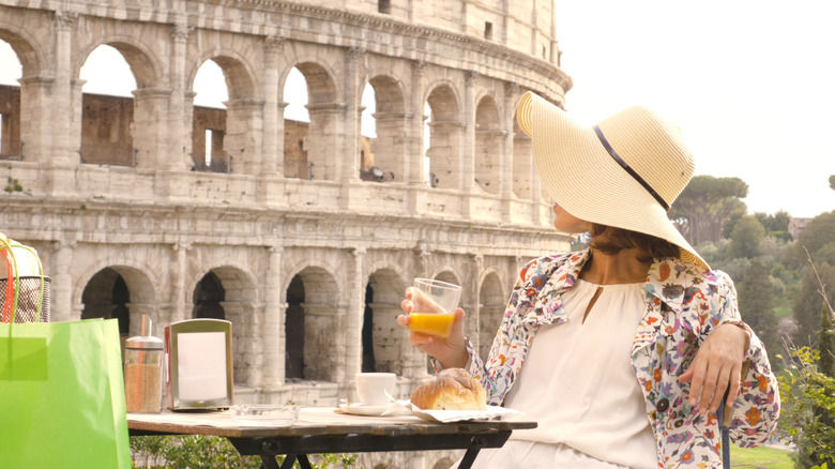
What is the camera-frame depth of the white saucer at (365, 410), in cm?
450.4
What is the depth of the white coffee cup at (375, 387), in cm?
459.8
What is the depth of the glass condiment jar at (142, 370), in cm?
483.2
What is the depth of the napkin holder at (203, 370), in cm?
491.4
